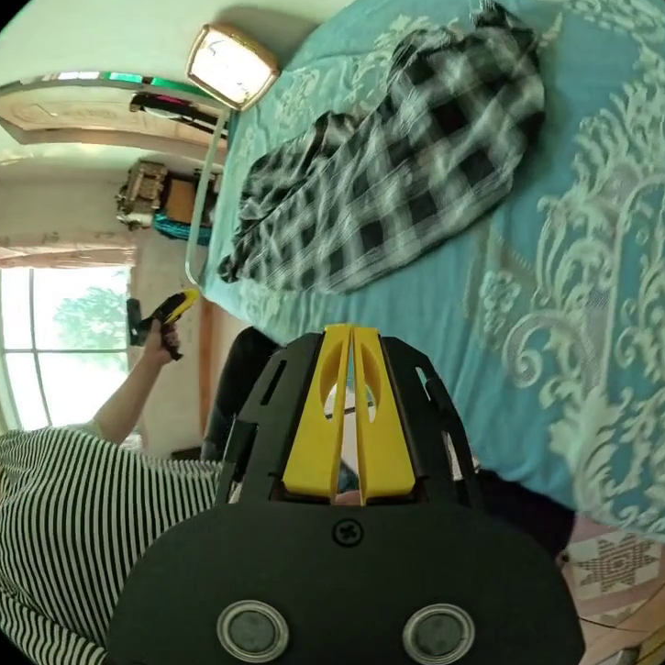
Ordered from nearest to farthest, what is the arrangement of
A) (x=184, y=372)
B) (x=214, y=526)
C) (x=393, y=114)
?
(x=214, y=526) < (x=393, y=114) < (x=184, y=372)

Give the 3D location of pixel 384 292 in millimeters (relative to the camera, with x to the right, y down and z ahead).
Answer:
(57, -44, 275)

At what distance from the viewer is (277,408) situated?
7.9 cm

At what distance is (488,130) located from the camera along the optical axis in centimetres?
16.7

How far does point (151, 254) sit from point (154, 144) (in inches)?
59.46

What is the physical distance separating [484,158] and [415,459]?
24.9 centimetres

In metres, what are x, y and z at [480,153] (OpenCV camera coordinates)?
(0.131, -0.164, 0.178)

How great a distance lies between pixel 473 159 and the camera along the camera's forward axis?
0.604 feet

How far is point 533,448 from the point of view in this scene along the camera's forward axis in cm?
14.9

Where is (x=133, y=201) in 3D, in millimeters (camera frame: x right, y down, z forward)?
(-1592, -1037, 1554)

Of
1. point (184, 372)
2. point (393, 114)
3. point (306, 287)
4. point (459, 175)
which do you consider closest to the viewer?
point (459, 175)

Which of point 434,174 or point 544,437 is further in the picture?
point 434,174

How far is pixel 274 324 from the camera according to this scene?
1.573 feet

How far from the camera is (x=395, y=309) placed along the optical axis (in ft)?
0.863

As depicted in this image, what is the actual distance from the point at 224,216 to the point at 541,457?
1010mm

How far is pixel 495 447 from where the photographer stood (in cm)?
17.5

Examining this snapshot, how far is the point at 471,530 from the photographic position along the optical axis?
0.133ft

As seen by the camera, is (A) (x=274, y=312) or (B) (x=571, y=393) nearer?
(B) (x=571, y=393)

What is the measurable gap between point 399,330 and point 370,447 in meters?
0.201

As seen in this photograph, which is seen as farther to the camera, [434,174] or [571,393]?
[434,174]

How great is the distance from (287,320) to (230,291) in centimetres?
34.1

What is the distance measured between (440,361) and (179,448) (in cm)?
398.3

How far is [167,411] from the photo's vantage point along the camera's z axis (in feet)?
9.553
